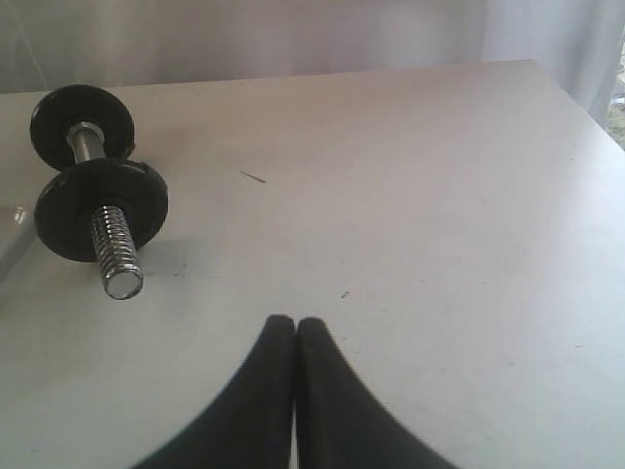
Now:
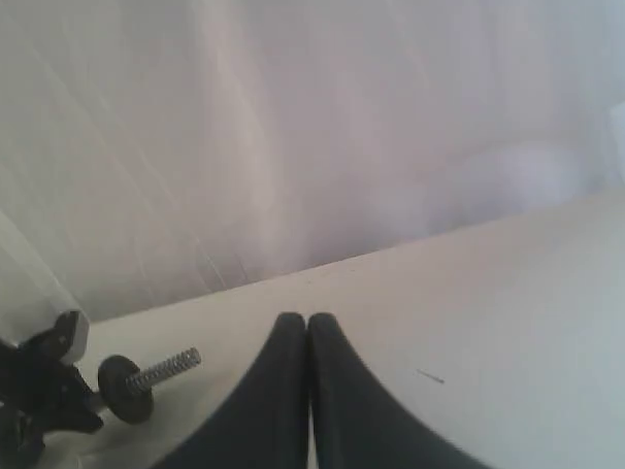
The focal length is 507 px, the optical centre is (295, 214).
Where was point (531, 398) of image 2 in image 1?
[350, 200]
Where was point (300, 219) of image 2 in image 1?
[152, 27]
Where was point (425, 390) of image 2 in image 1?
[247, 188]
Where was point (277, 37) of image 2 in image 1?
out of view
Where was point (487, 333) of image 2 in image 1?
[323, 150]
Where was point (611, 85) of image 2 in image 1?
out of view
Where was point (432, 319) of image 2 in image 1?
[272, 135]
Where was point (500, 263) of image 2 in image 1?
[353, 99]
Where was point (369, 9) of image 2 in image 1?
out of view
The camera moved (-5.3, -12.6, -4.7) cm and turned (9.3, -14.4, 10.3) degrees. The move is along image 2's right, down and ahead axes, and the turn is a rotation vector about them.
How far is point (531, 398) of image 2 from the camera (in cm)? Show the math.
In image 1: (350, 200)
Lens distortion: small
With the camera's turn undone = (350, 200) rotated by (-9.3, 14.4, -10.3) degrees = (490, 262)
Parallax in y = 262 - 398 = -136 px
Pixels from centre = 262 - 214 = 48 px
Depth = (focal length × move down - pixels from centre × move ahead) / parallax = (507 × (-12.6) - 48 × (-4.7)) / (-136) = (-6388.2 - (-225.6)) / (-136) = -6162.6 / (-136) = 45.3 cm
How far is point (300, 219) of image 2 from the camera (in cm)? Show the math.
In image 1: (152, 27)
Lens distortion: small
With the camera's turn undone = (152, 27) rotated by (-9.3, 14.4, -10.3) degrees = (264, 137)
Parallax in y = 137 - 219 = -82 px
Pixels from centre = 137 - 214 = -77 px
Depth = (focal length × move down - pixels from centre × move ahead) / parallax = (507 × (-12.6) - (-77) × (-4.7)) / (-82) = (-6388.2 - 361.9) / (-82) = -6750.1 / (-82) = 82.3 cm
